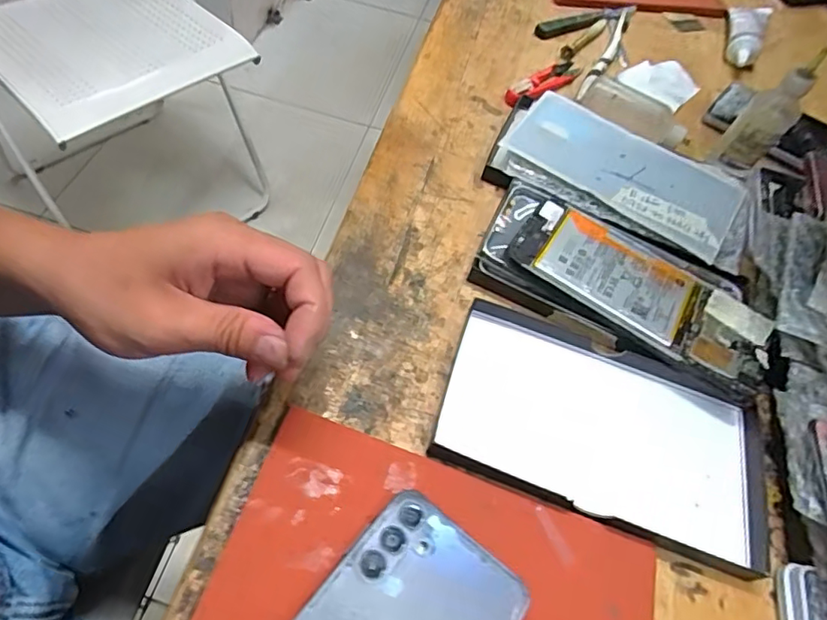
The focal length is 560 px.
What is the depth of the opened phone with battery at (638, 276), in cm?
35.9
